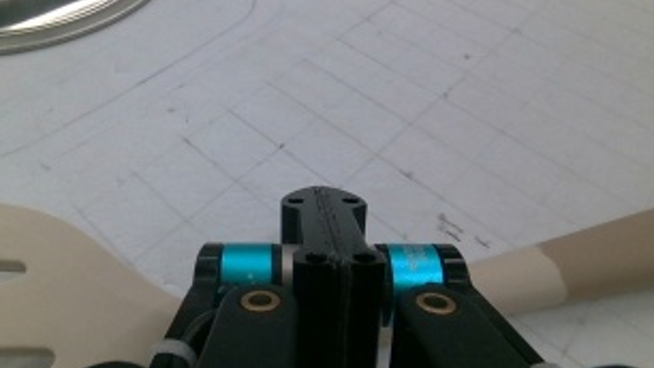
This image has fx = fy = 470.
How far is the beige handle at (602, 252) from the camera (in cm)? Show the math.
True size ≈ 1.7 cm
Edges: (596, 226), (613, 292)
Size in the image = √((613 - 596)² + (292 - 226)²) = 68 px
Distance = focal length × true size / size in the image = 470 × 1.7 / 68 = 11.8 cm
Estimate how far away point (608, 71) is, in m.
0.18
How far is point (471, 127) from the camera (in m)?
0.16
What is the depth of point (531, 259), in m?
0.12
